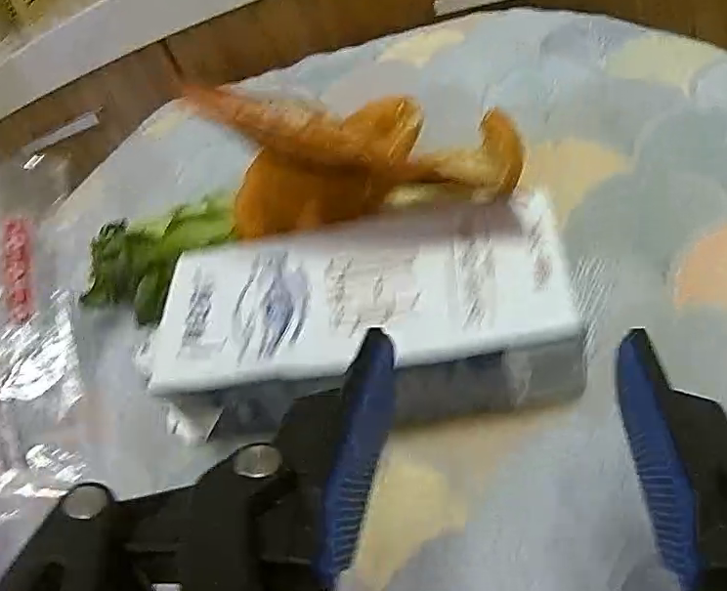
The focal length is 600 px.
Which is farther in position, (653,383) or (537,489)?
(537,489)

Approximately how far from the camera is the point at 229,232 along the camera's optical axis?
0.26 m

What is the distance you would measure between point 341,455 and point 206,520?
24 millimetres

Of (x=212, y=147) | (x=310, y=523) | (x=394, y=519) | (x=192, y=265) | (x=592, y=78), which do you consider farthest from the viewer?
(x=212, y=147)

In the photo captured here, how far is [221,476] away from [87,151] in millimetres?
566

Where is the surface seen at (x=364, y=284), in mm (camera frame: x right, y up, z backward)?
(0, 3, -182)

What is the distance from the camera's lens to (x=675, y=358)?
0.545 ft

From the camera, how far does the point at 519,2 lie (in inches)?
13.54

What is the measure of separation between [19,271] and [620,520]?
0.26 metres

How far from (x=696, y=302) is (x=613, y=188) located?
64 mm

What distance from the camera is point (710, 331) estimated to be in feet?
0.54

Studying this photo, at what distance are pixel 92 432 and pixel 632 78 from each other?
305 millimetres

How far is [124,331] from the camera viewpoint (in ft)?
0.96

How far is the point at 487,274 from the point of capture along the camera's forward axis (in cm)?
16.6

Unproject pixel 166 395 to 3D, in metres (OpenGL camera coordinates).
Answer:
(-0.067, -0.034, -0.193)

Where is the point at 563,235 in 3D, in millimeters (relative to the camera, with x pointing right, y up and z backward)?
(74, 22, -215)

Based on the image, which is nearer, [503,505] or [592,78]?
[503,505]

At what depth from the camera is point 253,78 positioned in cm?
41.1

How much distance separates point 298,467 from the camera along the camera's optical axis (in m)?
0.09

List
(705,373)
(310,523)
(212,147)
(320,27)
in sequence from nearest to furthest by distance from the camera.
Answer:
(310,523)
(705,373)
(212,147)
(320,27)

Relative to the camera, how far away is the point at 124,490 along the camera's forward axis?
0.761 ft

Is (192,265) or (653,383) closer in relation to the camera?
(653,383)

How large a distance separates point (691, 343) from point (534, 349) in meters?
0.06
